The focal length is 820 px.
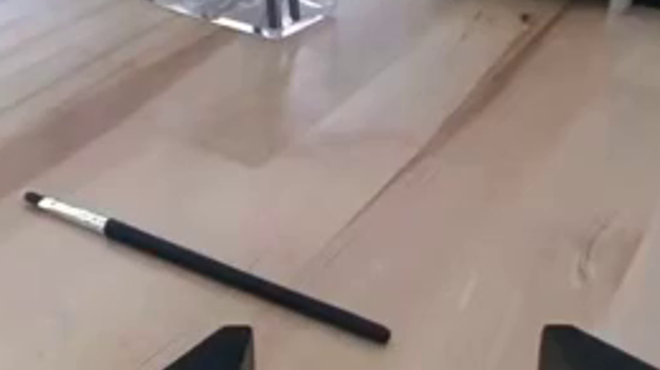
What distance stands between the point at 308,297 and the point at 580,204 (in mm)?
118

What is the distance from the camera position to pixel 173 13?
0.44m

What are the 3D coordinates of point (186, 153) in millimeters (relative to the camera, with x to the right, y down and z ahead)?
(-57, -12, 327)

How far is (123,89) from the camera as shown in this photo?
0.37 meters

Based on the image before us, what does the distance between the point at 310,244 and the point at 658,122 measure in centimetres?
17.8

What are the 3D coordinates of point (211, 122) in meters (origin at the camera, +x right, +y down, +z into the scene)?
(-0.050, -0.026, 0.348)

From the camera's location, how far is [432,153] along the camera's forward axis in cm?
33.5

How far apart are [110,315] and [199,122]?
0.12 metres

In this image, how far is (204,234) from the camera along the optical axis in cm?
28.4

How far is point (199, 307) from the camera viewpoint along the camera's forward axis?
0.25 m

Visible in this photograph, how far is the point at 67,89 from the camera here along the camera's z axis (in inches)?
14.50

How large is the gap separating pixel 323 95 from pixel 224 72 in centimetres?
5.0

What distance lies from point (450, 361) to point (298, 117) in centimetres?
14.9

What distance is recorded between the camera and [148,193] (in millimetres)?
303

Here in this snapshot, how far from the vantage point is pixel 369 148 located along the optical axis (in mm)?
337

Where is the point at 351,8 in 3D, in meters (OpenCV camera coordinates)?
(0.012, -0.096, 0.456)

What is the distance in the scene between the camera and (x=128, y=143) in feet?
1.09

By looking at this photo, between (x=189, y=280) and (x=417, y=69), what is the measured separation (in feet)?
0.59
